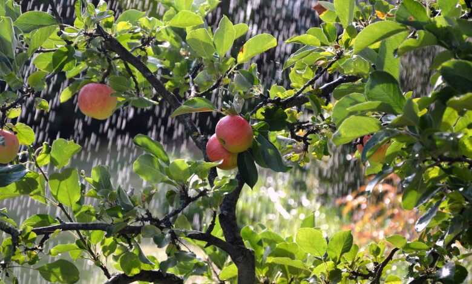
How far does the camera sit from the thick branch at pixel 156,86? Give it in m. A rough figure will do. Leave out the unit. 1.7
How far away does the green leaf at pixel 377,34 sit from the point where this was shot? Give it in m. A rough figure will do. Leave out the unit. 1.2
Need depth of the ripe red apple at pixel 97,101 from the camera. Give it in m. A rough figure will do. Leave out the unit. 1.8
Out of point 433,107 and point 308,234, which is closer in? point 433,107
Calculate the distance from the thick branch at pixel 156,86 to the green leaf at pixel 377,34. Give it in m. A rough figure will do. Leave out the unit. 0.6
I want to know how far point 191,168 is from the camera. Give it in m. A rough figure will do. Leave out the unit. 1.4
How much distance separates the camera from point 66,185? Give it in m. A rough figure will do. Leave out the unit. 1.6
